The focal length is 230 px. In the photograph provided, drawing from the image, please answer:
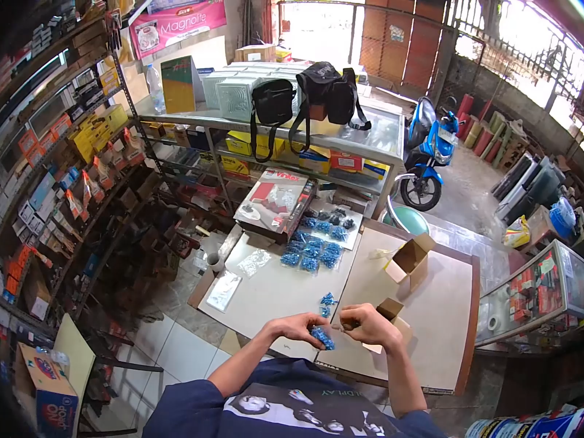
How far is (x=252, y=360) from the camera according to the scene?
405 millimetres

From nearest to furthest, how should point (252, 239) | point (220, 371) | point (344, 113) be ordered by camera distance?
point (220, 371)
point (344, 113)
point (252, 239)

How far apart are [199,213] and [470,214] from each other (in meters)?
3.08

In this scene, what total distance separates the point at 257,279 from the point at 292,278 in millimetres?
135

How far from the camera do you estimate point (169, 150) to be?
2069mm

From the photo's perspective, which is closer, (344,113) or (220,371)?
(220,371)

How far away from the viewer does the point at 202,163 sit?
1.71m

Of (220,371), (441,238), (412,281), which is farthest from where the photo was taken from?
(441,238)

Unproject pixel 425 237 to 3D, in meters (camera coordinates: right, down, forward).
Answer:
(0.578, 0.083, 0.850)

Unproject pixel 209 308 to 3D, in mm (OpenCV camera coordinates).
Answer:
(-316, 339, 762)

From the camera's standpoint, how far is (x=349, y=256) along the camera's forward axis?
0.89 metres

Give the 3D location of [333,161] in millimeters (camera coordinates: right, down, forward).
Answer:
(188, -267, 997)

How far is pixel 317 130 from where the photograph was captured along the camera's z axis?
3.447 feet

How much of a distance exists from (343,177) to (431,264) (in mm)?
609

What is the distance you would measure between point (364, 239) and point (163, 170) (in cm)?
169.4

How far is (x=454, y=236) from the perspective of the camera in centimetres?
179.4

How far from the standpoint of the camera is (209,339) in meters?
1.37

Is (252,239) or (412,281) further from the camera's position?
(252,239)

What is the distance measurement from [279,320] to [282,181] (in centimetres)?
66.5

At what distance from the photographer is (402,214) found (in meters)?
1.55

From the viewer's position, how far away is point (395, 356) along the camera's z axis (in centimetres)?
32.8

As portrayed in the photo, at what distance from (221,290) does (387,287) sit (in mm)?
655

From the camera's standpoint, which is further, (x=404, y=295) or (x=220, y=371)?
(x=404, y=295)
